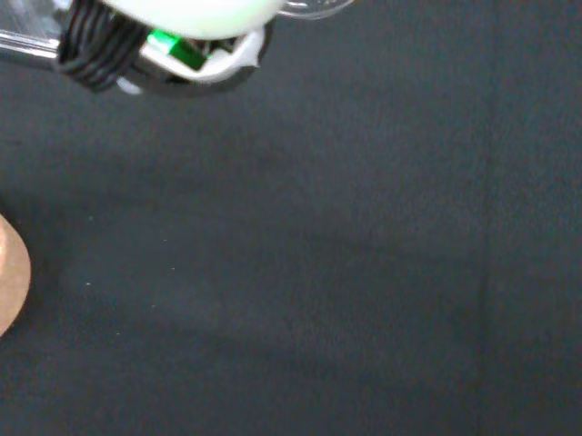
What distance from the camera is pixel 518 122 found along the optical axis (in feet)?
1.054

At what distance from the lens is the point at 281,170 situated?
11.71 inches

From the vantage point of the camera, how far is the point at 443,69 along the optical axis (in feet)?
1.100

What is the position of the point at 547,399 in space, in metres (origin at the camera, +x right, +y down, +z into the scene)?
(0.114, 0.081, 0.252)

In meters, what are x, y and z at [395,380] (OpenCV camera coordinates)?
(0.046, 0.073, 0.251)

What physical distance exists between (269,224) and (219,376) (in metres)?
0.079

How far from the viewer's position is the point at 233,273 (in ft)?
0.884

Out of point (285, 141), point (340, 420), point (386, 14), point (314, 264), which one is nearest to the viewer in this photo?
point (340, 420)

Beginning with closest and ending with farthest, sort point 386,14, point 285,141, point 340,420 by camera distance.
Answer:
point 340,420, point 285,141, point 386,14

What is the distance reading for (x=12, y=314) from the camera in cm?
24.7

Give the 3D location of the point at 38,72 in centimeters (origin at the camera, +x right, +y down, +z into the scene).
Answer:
(-14.3, -8.3, 31.5)

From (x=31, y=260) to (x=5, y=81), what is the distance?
11.2cm

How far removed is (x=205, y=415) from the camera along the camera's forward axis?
23.9cm

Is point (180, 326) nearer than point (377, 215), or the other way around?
point (180, 326)

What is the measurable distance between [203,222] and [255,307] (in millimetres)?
52

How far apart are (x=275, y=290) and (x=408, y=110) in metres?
0.134

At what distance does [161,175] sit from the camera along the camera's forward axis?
11.46 inches

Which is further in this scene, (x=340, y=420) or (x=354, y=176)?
(x=354, y=176)

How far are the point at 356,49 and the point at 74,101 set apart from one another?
166 mm

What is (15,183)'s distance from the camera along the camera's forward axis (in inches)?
11.16

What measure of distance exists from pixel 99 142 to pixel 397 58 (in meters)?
0.180

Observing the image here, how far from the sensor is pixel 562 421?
24.8cm

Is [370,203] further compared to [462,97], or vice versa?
[462,97]
